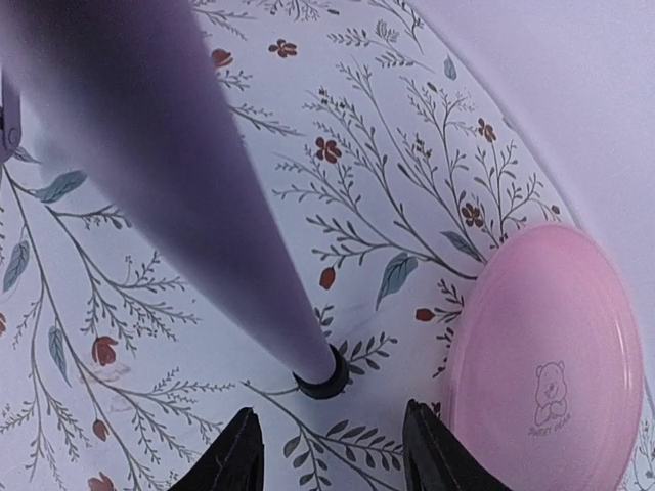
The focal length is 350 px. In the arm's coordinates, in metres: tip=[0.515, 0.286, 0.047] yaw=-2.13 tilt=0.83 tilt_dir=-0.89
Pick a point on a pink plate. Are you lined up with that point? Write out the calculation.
Pink plate: pixel (544, 372)
Spot straight below the gripper: (300, 406)
Gap right in the image ≈ 0.143 m
Gap up in the image ≈ 0.000 m
Image right, in the arm's axes = (cos(yaw), sin(yaw)) = (cos(-2.13), sin(-2.13)) = (-0.531, -0.848)
Image up, in the arm's axes = (-sin(yaw), cos(yaw)) = (0.848, -0.531)
Move = gap right · image right + gap up · image up = 0.143 · (-0.531, -0.848) + 0.000 · (0.848, -0.531) = (-0.076, -0.121) m
Target = tip + move = (0.515, 0.286) + (-0.076, -0.121) = (0.439, 0.165) m
Length of the move = √((-0.076)² + (-0.121)²) = 0.143 m
Lined up (within 0.02 m)? 0.143 ≥ 0.02, so no
